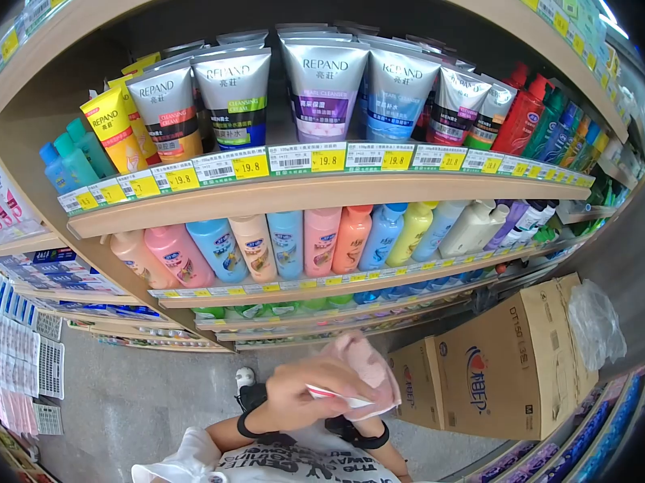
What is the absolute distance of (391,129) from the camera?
0.238m

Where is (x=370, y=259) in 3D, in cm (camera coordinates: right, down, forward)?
(10.1, 3.7, 50.8)

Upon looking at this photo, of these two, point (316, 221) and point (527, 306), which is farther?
point (527, 306)

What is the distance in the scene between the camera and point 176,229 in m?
0.370

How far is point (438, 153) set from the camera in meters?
0.260

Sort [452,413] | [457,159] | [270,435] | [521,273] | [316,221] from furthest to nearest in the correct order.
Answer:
1. [521,273]
2. [452,413]
3. [316,221]
4. [457,159]
5. [270,435]

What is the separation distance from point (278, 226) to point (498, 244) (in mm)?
629

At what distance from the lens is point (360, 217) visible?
419 mm

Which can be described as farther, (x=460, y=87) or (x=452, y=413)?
(x=452, y=413)

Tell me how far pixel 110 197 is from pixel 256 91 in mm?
224

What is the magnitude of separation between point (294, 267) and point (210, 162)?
0.317 meters

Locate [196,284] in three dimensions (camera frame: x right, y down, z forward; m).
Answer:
(-0.270, 0.094, 0.476)

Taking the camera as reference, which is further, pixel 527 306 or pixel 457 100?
pixel 527 306

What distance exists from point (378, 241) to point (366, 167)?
0.218m

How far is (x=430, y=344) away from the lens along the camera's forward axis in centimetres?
90.0

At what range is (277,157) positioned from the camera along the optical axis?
0.780ft

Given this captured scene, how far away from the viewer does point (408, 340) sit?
4.956 ft

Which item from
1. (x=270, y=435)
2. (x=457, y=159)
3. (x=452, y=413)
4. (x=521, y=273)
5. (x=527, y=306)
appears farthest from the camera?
(x=521, y=273)

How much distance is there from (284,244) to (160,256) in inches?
9.08

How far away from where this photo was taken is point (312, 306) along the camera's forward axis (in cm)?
72.7

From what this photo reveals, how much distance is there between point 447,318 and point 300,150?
1416 millimetres

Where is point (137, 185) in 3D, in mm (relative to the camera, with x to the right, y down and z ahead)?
(-213, -65, 221)

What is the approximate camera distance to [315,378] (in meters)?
0.167
